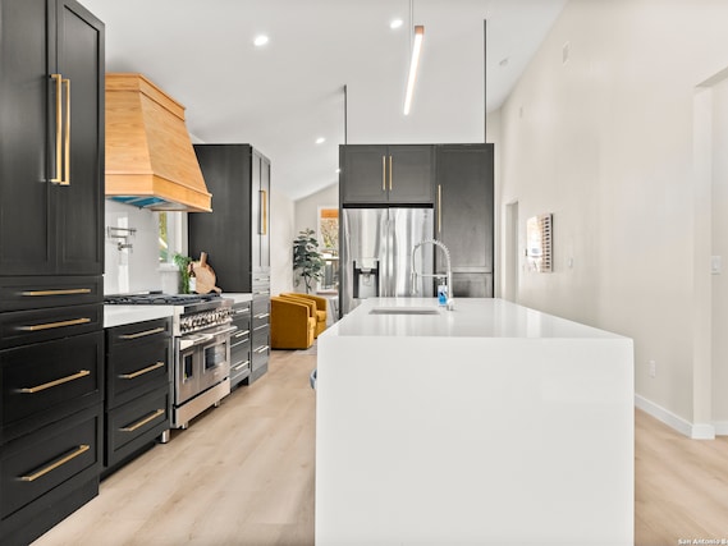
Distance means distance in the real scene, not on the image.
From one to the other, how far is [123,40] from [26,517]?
3105mm

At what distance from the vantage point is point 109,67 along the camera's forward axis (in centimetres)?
426

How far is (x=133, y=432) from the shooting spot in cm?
314

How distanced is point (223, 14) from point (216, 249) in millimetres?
2219

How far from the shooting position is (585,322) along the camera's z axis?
17.8 feet

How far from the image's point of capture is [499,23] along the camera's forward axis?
601 centimetres

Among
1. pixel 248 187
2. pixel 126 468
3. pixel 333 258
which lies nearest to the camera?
pixel 126 468

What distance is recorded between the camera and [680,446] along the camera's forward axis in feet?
11.2

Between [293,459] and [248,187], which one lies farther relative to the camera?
[248,187]

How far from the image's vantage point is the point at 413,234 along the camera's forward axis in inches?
223

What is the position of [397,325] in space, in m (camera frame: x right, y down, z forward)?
(0.13, 0.20, 2.20)

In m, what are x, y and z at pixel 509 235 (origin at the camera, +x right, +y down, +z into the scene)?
(2.29, -0.58, 8.98)

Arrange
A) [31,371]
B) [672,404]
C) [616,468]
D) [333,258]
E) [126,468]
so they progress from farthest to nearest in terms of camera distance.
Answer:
[333,258]
[672,404]
[126,468]
[31,371]
[616,468]

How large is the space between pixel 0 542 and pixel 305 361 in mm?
4862

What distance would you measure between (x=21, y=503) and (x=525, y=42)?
21.7ft

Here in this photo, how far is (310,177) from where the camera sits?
10.3 meters

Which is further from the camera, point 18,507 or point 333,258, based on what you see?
point 333,258

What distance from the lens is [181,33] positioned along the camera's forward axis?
4223mm

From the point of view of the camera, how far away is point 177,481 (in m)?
2.95

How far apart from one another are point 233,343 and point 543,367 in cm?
356

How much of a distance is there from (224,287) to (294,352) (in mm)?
2276

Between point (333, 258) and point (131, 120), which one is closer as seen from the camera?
point (131, 120)

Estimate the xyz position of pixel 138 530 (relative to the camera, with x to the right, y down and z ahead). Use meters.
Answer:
(-0.91, 1.05, 2.36)
